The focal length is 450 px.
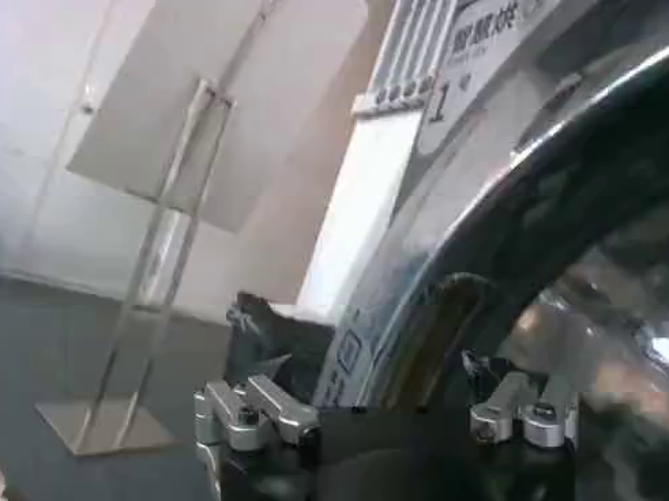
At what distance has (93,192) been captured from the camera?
2.88 m

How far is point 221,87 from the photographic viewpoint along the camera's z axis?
130.7 cm

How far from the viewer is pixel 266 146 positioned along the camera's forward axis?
4.695 feet

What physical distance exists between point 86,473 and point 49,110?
2.33 meters

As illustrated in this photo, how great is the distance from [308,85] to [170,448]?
1.14m

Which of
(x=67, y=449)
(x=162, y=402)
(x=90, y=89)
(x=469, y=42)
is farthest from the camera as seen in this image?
(x=90, y=89)

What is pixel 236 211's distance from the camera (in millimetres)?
1444

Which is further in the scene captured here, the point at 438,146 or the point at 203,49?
the point at 203,49

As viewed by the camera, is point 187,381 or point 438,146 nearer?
point 438,146

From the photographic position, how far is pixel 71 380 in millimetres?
1527

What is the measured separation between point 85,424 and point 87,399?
0.22 m

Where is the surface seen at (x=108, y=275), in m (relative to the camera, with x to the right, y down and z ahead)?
(-1.469, 0.166, 3.020)

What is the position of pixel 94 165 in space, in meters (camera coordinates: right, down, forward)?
(-0.620, -0.220, 1.208)

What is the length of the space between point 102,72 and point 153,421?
2.22m

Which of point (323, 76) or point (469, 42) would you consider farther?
point (323, 76)

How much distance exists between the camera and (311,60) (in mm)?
1425

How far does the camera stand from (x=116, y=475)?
104.1cm

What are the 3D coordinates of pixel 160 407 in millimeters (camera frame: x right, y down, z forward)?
(-569, 515, 1498)

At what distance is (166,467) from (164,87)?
979 millimetres

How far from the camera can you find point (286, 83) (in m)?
1.41

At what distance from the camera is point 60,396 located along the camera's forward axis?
54.06 inches

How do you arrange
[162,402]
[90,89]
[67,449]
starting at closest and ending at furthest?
[67,449]
[162,402]
[90,89]

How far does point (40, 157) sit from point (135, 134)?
73.24 inches
